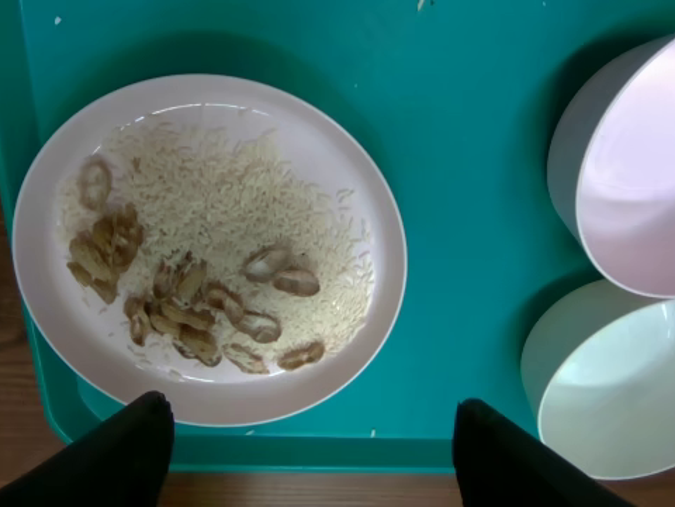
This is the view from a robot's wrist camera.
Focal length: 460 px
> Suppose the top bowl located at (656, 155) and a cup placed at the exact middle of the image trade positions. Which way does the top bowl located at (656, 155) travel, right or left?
left
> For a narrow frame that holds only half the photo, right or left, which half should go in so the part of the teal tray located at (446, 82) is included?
right
